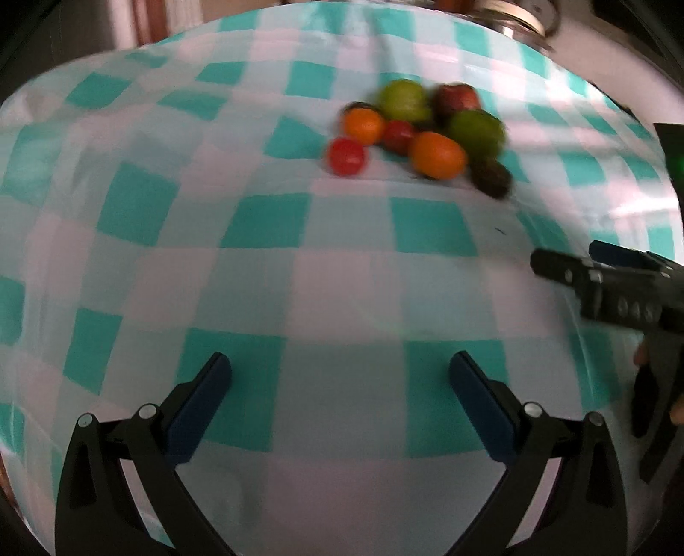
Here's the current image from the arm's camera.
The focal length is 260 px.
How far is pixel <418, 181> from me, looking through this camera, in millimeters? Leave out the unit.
202
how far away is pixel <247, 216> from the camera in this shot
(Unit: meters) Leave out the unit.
0.175
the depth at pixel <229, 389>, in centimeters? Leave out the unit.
10.9
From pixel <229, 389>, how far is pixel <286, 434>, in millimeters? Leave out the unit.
34
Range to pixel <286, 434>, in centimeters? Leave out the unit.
9.8
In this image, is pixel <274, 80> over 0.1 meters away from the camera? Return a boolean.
True
